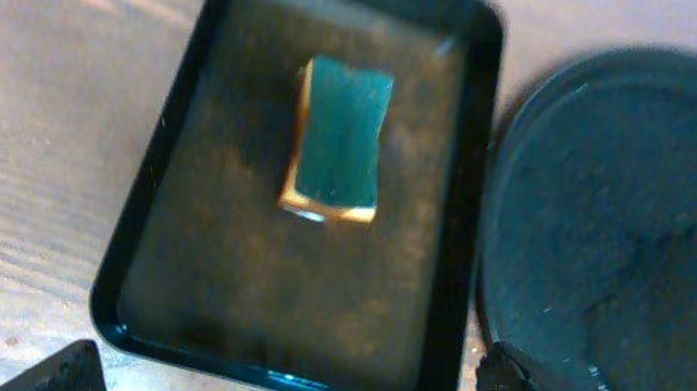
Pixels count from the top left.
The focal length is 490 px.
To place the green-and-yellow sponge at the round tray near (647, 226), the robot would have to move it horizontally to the right in the image.
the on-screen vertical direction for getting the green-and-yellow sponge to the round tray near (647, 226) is down
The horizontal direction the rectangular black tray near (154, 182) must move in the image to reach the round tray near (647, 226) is right.
